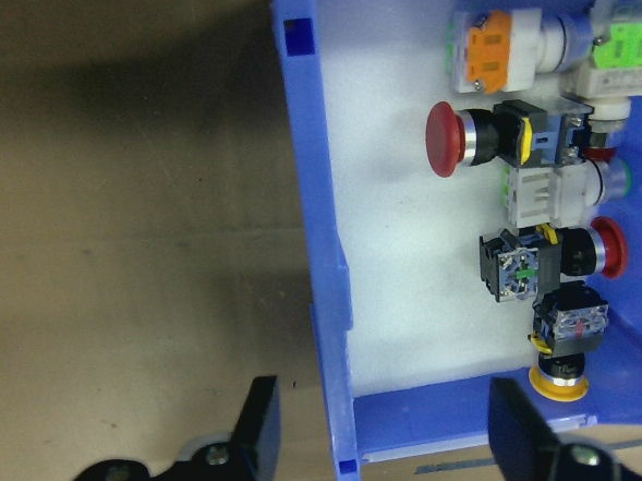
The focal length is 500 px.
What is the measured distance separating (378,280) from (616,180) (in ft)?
0.503

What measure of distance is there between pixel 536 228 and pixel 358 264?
113 mm

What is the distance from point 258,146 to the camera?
304 mm

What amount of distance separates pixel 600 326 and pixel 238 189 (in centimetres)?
23.8

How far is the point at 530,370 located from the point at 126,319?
0.286m

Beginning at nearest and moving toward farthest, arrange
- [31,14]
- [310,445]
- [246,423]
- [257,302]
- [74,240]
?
[246,423]
[31,14]
[74,240]
[257,302]
[310,445]

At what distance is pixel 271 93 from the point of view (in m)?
0.291

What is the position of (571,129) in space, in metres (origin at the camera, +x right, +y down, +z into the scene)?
(0.126, -0.056, 0.249)

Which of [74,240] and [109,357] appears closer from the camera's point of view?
[74,240]

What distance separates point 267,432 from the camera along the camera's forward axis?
133mm

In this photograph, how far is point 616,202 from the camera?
29.4 cm

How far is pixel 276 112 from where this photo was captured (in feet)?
0.972

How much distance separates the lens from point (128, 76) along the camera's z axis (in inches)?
11.02

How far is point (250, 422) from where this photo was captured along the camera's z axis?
124 mm

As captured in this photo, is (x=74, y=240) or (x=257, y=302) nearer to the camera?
(x=74, y=240)

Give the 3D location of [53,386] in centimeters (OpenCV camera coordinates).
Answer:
(-18.9, 10.4, 36.3)

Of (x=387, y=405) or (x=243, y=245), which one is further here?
(x=387, y=405)

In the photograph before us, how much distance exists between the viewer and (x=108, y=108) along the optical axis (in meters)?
0.286

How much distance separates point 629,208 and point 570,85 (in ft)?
0.268

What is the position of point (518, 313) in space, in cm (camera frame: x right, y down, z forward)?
(14.5, 5.4, 36.6)

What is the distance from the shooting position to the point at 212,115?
0.962 feet

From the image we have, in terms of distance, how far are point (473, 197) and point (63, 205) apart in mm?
253

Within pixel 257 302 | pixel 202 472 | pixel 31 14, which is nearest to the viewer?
pixel 202 472
